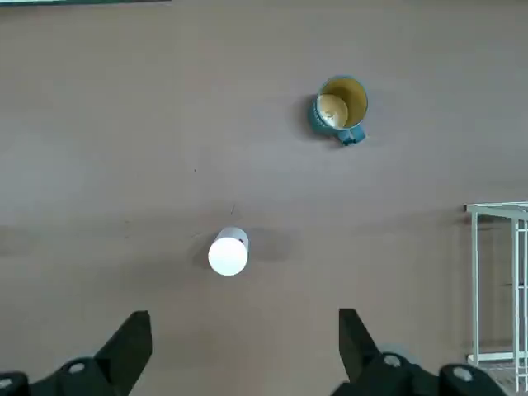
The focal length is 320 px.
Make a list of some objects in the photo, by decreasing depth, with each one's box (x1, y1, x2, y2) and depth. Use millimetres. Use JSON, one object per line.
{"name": "blue mug", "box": [309, 76, 368, 146], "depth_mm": 529}
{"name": "white cylinder", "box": [208, 227, 249, 276], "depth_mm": 472}

